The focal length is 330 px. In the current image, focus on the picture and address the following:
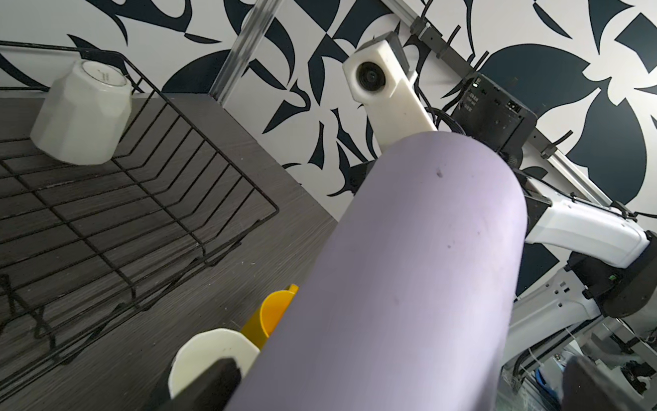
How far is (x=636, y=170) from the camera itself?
579 millimetres

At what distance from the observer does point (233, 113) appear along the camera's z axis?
965 millimetres

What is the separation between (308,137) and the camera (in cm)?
89.0

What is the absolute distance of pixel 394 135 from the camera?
245 millimetres

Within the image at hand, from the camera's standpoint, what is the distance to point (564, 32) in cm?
57.7

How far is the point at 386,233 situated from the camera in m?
0.100

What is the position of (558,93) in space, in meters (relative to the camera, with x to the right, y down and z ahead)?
(0.481, -0.222, 0.609)

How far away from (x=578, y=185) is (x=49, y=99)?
34.84 inches

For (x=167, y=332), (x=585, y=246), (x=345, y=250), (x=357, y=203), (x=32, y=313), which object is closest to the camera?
(x=345, y=250)

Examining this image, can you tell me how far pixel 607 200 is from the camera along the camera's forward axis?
606 millimetres

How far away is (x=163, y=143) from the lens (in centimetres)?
68.1

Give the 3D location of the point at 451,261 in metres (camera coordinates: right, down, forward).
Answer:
(0.036, 0.015, 0.093)

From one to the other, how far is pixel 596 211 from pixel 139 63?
0.829 meters

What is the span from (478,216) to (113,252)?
0.497 m

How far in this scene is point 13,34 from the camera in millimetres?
555

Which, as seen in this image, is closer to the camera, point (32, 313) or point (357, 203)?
point (357, 203)

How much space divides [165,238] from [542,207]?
50.9 cm

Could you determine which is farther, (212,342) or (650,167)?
(650,167)

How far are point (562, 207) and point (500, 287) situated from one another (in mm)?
304

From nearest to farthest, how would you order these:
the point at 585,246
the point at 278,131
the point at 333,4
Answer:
the point at 585,246
the point at 333,4
the point at 278,131

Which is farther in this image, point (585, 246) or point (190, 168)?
point (190, 168)

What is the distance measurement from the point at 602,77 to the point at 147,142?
87.5 centimetres

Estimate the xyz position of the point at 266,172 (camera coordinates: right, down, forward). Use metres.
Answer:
(-0.133, -0.073, 0.808)
